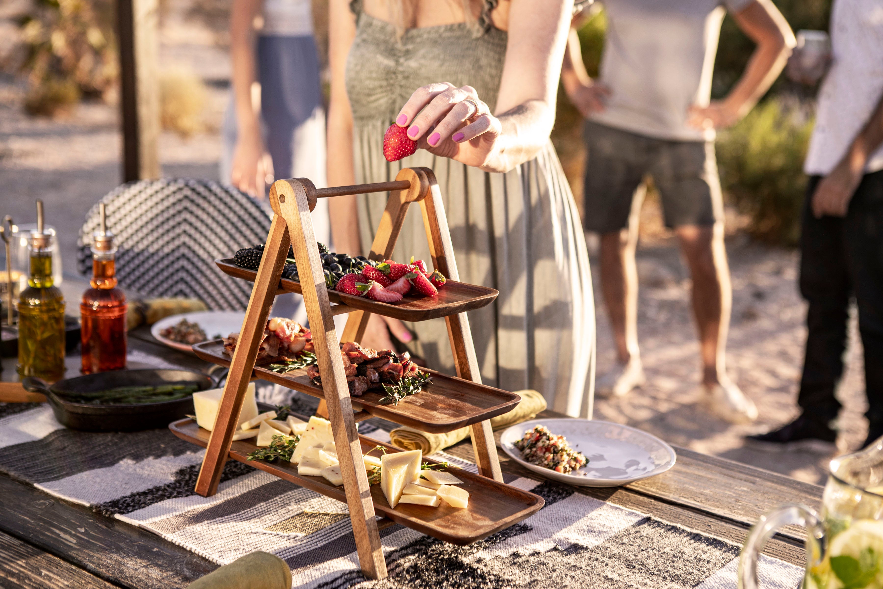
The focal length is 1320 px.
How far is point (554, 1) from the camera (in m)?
1.60
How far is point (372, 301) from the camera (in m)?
1.26
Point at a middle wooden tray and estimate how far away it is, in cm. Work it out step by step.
Location: (413, 408)
Edges: (193, 350), (509, 410)
Size in pixels = √((509 - 193)² + (410 - 350)²) = 322 px
Actual size ≈ 31.5 cm
Distance from the camera = focal length · actual size / size in pixels = 1320 · 31.5 / 322 = 129.1 cm
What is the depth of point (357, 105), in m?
1.87
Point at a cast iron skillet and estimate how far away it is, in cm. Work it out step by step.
Location: (118, 411)
Edges: (26, 389), (215, 383)
Size in pixels = √((215 - 26)² + (389 - 383)²) = 189 px
Actual size ≈ 22.2 cm
Distance from the camera = focal length · actual size / size in pixels = 1320 · 22.2 / 189 = 155.0 cm
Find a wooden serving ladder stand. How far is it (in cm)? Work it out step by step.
Location: (327, 337)
Edges: (355, 185), (366, 574)
Size in pixels = √((366 - 355)² + (574 - 185)²) = 389 px
Actual size ≈ 38.6 cm
Distance from the camera = focal length · actual size / size in pixels = 1320 · 38.6 / 389 = 131.0 cm
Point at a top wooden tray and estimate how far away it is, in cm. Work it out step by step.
Location: (403, 308)
Edges: (214, 261), (490, 303)
Size in pixels = √((490 - 214)² + (303 - 261)²) = 279 px
Actual size ≈ 26.9 cm
Distance from the camera = focal length · actual size / size in pixels = 1320 · 26.9 / 279 = 127.3 cm
